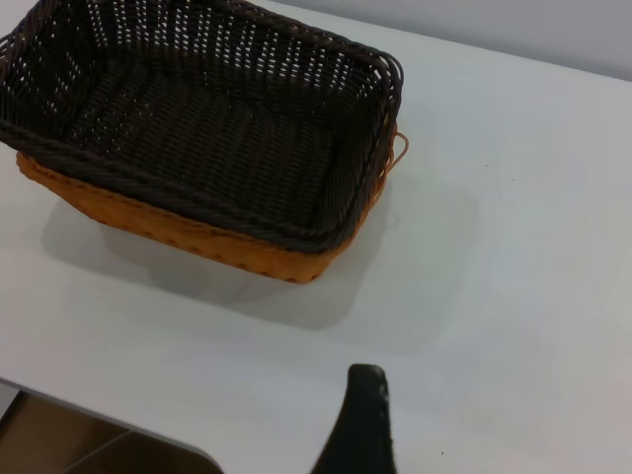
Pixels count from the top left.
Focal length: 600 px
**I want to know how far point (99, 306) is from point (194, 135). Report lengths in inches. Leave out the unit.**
8.1

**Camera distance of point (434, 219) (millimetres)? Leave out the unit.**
634

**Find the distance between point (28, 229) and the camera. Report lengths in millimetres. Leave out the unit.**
614

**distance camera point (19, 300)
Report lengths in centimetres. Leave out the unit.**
57.0

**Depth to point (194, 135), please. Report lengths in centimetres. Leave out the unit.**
64.6

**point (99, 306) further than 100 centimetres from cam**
No

